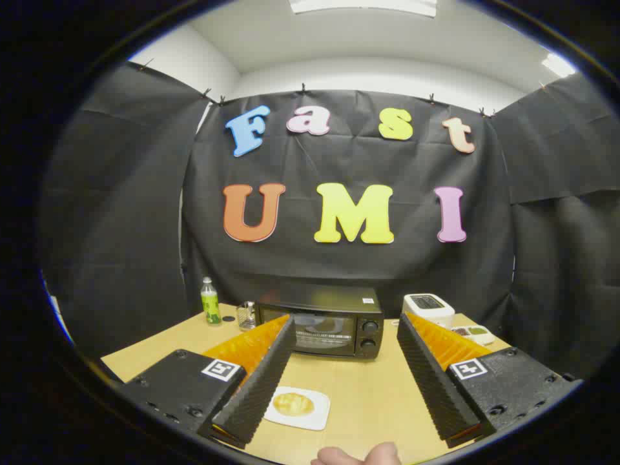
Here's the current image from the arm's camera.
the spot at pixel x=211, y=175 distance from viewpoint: 100.4 centimetres
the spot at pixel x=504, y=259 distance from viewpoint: 75.0 centimetres
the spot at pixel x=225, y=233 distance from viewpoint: 97.5 centimetres
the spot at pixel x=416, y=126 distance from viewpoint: 90.0 centimetres
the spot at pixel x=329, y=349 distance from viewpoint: 49.1 centimetres
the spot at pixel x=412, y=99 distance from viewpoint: 90.7 centimetres
